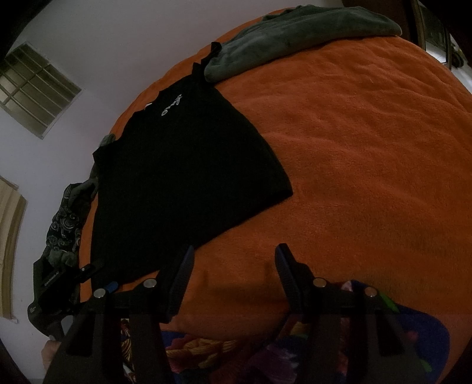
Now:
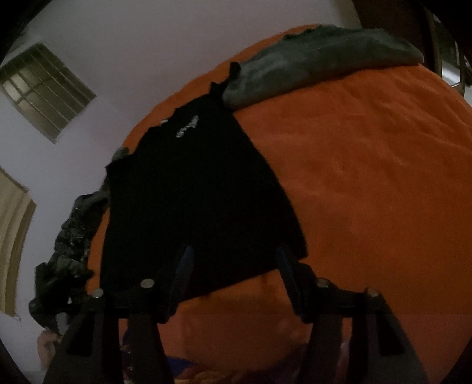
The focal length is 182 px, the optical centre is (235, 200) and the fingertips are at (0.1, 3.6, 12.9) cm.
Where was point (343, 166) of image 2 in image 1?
[322, 116]
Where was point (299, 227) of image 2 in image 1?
[282, 169]
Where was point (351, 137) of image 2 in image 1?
[329, 93]
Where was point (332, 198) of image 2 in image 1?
[312, 142]
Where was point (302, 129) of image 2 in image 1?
[280, 90]
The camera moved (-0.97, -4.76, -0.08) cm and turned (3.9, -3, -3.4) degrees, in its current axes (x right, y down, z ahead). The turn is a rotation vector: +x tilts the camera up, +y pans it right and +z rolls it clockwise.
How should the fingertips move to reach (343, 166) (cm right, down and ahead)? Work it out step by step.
Match in image 1: (322, 116)
Lens distortion: too large to triangulate
Estimated depth ≈ 20.9 cm
Right of the camera ≈ 14.5 cm
Down from the camera ≈ -4.6 cm
From the fingertips = (right, down, depth) - fingertips = (14.5, -4.6, 20.9) - (0.1, 3.6, 12.9) = (14.4, -8.2, 8.0) cm
Would the fingertips close on that exact spot? no
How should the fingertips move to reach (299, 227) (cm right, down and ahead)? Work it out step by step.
Match in image 1: (282, 169)
Lens distortion: small
Without the rotation = (282, 169) rotated by (-3.9, 3, 3.4) degrees = (293, 184)
Disparity in y = 184 - 227 = -43 px
Pixels from centre = 184 - 200 = -16 px
Depth = (focal length * move down - pixels from centre * move ahead) / disparity = (182 * (-4.76) - (-16) * (-0.08)) / (-43) = (-866.32 - 1.28) / (-43) = -867.6 / (-43) = 20.2 cm
Right of the camera ≈ 7.5 cm
Down from the camera ≈ 3.2 cm
From the fingertips = (right, down, depth) - fingertips = (7.5, 3.2, 20.2) - (0.1, 3.6, 12.9) = (7.4, -0.4, 7.3) cm
Would the fingertips close on that exact spot? no
